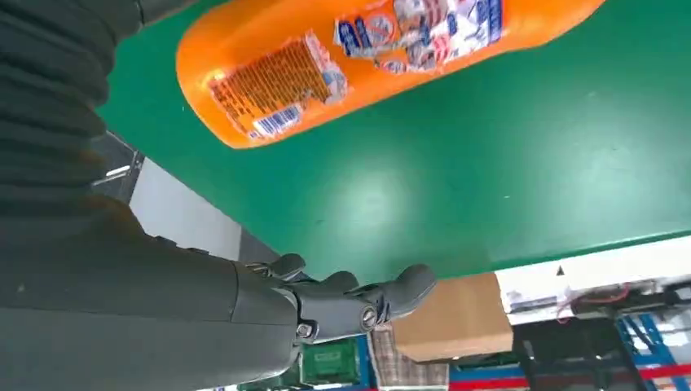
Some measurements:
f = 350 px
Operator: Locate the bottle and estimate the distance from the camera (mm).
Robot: (367, 57), 192 mm
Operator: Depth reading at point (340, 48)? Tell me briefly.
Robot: The camera sees point (340, 48) at a depth of 188 mm.
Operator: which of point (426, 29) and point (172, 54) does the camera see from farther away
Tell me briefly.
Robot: Measured from the camera, the farther of point (426, 29) and point (172, 54) is point (172, 54).
